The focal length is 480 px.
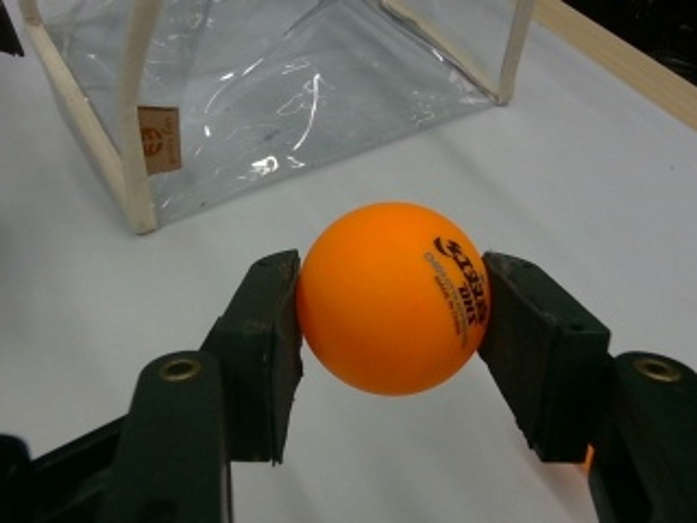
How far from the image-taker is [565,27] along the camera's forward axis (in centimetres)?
43.5

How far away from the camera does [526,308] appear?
7.4 centimetres

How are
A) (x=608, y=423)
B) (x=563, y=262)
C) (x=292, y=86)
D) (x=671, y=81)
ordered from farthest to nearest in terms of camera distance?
1. (x=671, y=81)
2. (x=292, y=86)
3. (x=563, y=262)
4. (x=608, y=423)

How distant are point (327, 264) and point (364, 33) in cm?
33.1

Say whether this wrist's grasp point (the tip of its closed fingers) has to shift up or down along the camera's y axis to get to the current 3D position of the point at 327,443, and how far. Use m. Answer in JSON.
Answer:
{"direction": "down", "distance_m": 0.063}

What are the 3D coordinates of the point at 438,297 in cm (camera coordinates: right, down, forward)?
(1.3, 0.5, 6.9)

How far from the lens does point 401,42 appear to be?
355 mm

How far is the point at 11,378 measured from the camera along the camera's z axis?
7.17 inches

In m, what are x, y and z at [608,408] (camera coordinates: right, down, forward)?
(0.036, 0.021, 0.066)

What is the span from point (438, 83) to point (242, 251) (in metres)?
0.190

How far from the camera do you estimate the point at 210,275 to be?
0.218 metres

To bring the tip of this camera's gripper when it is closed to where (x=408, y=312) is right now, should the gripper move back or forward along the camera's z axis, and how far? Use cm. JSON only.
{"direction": "back", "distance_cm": 4.3}

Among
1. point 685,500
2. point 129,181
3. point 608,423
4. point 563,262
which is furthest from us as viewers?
point 563,262

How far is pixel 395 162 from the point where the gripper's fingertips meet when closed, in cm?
17.5

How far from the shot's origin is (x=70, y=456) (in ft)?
0.202

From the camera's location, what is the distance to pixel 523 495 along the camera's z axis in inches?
6.87

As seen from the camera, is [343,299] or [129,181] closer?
[343,299]

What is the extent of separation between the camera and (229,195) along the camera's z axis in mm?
247

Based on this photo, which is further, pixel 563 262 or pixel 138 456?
pixel 563 262

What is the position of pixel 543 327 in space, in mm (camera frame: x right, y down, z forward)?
(28, 10, 69)

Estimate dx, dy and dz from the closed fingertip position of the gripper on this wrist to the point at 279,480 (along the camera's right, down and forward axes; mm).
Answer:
(-34, 72, 58)

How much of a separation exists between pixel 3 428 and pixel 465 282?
0.184 meters

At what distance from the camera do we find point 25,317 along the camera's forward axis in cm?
19.7

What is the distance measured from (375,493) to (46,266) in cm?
17.2

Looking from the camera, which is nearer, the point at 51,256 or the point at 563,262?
the point at 51,256

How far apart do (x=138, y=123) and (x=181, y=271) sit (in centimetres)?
6.7

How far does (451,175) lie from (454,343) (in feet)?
0.705
